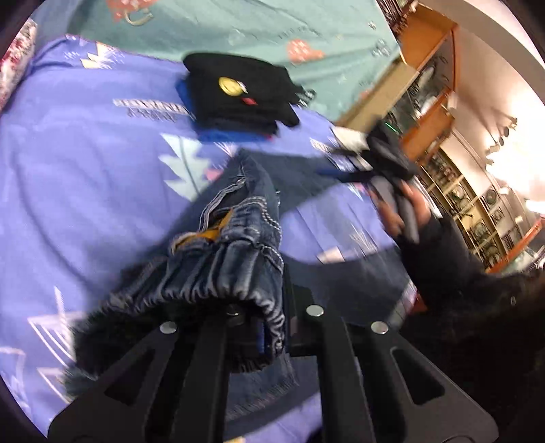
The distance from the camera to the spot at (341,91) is 0.84 m.
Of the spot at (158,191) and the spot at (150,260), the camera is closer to the spot at (150,260).
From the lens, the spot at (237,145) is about 0.43 m away.
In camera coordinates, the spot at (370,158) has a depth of 0.27 m.
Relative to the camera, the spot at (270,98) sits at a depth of 0.38 m.
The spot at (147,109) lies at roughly 0.29 m from the camera.
